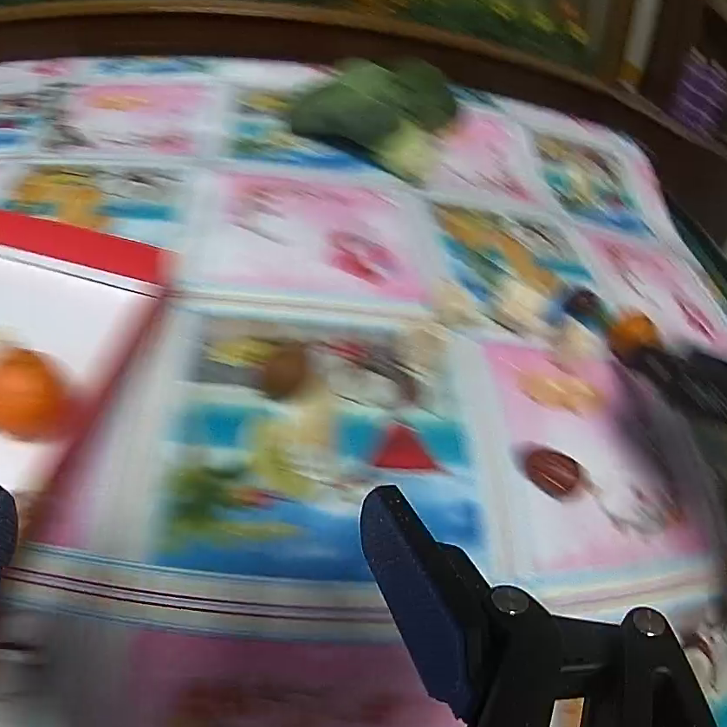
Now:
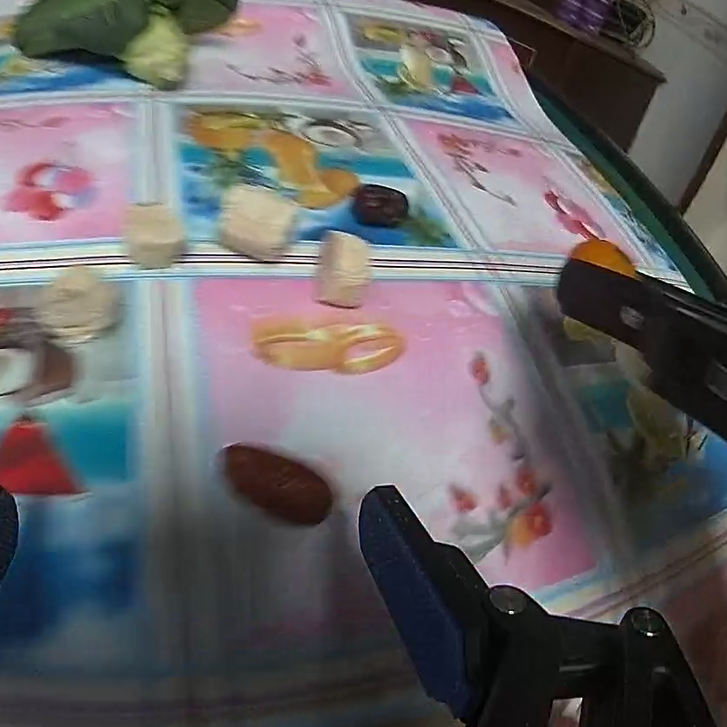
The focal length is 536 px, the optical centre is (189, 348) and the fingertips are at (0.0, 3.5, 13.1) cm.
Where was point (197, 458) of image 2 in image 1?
[504, 456]
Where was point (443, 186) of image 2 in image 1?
[613, 289]
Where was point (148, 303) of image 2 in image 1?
[457, 354]
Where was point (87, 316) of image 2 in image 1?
[421, 357]
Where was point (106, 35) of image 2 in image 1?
[366, 129]
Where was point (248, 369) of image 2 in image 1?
[524, 404]
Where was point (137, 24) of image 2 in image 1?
[390, 125]
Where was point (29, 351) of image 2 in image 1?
[387, 376]
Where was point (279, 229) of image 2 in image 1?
[539, 314]
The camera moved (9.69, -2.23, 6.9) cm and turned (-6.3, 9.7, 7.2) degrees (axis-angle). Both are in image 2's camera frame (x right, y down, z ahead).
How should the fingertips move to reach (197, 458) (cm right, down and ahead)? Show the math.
Match in image 1: (504, 456)
Lens distortion: too large to triangulate
Depth ≈ 14.3 cm
Right of the camera = (x − centre x) × depth / focal length = (197 − 189) × 14.3 / 536 = 0.2 cm
Down from the camera = (y − centre y) × depth / focal length = (458 − 348) × 14.3 / 536 = 2.9 cm
From the fingertips = (right, down, depth) − fingertips = (0.2, 2.9, 14.3) − (0.0, 3.5, 13.1) = (0.2, -0.6, 1.2) cm
Would the fingertips close on that exact spot? maybe
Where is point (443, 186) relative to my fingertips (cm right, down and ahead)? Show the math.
Match in image 1: (613, 289)
Lens distortion: too large to triangulate
Depth ≈ 24.2 cm
Right of the camera ≈ 12.9 cm
Down from the camera ≈ -8.2 cm
From the fingertips = (right, down, depth) − fingertips = (12.9, -8.2, 24.2) − (0.0, 3.5, 13.1) = (12.9, -11.7, 11.1) cm
Would the fingertips close on that exact spot? no
